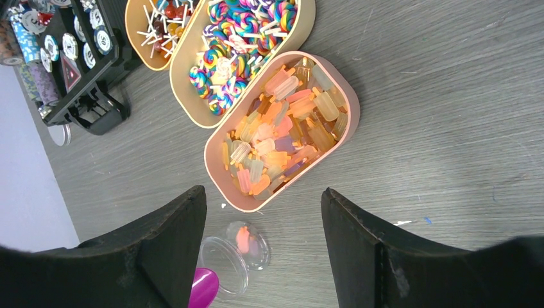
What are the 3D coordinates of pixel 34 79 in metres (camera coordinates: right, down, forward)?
(-0.419, -0.139, 0.490)

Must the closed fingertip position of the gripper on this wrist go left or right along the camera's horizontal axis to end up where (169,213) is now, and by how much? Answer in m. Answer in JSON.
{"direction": "left", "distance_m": 0.033}

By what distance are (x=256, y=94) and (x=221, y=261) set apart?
280mm

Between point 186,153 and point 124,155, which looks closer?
point 186,153

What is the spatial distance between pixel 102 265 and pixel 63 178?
0.817 meters

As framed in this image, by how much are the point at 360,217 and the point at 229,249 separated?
0.357 m

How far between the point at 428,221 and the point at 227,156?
22.8 cm

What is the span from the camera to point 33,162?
0.758m

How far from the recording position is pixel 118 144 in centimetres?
52.0

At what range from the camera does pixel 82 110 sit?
49.8 cm

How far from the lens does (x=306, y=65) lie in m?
0.257

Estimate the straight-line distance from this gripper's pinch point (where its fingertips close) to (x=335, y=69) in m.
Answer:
0.156

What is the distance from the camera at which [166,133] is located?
0.436m

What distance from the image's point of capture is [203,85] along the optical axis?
0.347m

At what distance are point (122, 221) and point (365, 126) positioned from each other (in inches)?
21.36

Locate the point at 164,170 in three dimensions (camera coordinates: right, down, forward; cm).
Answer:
(-17.4, 2.2, 46.3)

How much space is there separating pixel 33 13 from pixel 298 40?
1.531 ft

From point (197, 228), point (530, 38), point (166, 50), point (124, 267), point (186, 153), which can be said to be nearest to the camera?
point (124, 267)

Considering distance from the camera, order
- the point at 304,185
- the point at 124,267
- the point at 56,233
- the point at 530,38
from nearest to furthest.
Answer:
the point at 124,267 → the point at 530,38 → the point at 304,185 → the point at 56,233

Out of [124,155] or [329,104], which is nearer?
[329,104]

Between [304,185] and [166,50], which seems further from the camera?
[166,50]

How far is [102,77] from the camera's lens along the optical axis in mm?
416

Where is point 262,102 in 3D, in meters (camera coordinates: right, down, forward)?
(-0.007, -0.059, 0.295)

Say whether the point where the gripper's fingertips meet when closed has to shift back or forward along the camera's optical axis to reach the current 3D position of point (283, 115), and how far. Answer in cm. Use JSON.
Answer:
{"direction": "forward", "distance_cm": 13.4}

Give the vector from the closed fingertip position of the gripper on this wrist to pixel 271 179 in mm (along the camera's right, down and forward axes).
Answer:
(6, 7, 167)

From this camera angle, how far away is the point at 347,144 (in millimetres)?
284

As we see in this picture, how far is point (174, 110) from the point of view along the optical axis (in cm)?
41.1
